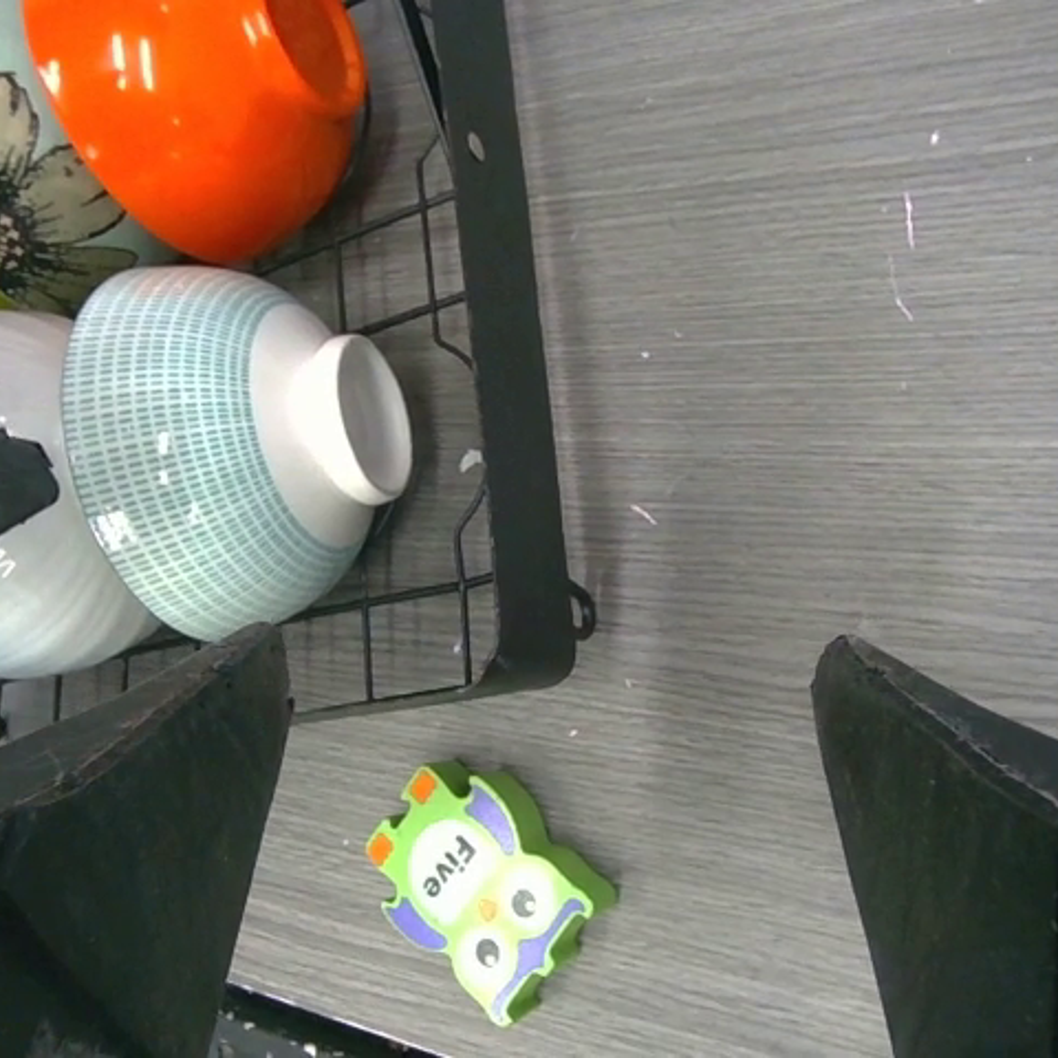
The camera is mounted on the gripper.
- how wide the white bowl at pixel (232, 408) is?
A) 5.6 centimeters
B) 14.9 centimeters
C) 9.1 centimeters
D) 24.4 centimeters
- C) 9.1 centimeters
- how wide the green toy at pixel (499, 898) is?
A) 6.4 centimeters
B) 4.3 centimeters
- A) 6.4 centimeters
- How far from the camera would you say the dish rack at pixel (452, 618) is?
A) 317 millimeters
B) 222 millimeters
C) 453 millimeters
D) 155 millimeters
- A) 317 millimeters
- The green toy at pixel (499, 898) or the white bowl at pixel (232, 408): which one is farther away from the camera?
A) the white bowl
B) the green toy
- B) the green toy
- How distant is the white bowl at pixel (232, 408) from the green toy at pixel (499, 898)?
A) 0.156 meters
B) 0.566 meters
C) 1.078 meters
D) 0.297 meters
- A) 0.156 meters
